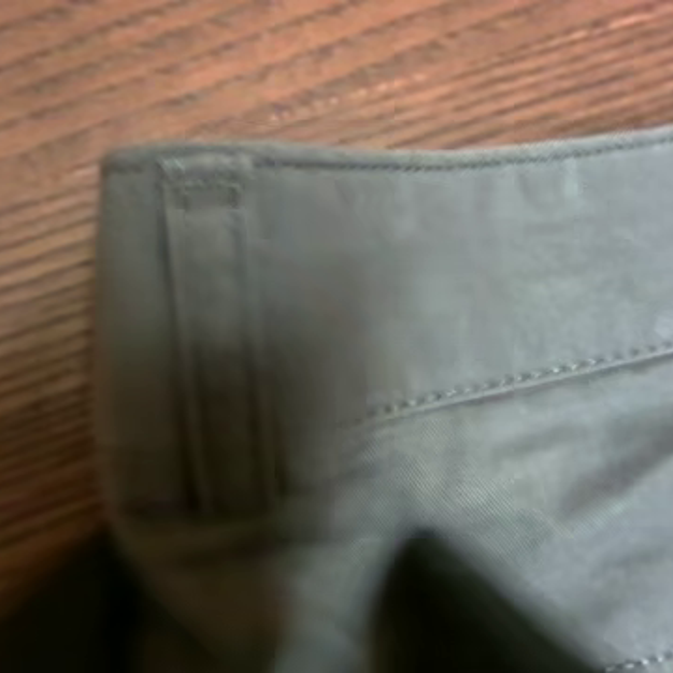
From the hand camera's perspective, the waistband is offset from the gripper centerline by 3.3 cm up.
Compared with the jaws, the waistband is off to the right.
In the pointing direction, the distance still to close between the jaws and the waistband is 3.1 cm.
